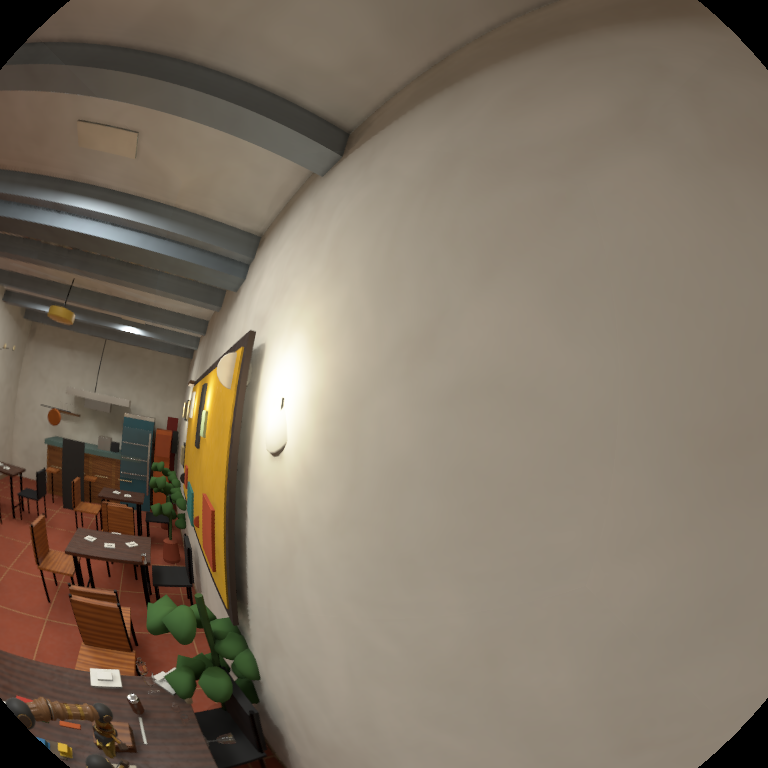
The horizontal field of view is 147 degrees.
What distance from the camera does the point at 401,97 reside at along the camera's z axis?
83.9 cm

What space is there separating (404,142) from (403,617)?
1211 mm

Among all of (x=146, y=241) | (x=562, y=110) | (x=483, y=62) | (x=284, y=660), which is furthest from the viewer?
(x=146, y=241)

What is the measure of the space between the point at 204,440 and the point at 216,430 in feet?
1.545

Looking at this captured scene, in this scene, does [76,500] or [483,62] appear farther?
[76,500]

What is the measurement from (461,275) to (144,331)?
5.824m

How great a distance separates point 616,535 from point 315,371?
0.758m

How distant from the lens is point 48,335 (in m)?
3.614

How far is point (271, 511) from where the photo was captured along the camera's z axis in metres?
0.896

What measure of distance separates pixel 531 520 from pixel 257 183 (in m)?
2.108

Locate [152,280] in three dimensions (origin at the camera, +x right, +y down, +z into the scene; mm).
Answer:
(-2507, -1121, 2422)

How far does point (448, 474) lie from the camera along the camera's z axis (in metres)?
0.427

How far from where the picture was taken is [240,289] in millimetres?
2171

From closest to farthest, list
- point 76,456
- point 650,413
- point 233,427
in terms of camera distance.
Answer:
point 650,413 → point 233,427 → point 76,456

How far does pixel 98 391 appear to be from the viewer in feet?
14.943

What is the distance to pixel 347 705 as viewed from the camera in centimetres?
44.7

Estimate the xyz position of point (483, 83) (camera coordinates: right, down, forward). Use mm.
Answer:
(278, -840, 497)

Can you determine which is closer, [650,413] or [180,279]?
[650,413]

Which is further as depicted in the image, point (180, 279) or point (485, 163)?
point (180, 279)

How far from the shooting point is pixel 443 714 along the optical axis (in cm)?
28.6

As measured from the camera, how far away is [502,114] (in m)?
0.442

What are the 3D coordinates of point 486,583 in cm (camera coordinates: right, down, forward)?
(14.2, 27.6, 33.3)

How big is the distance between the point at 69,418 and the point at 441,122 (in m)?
8.076
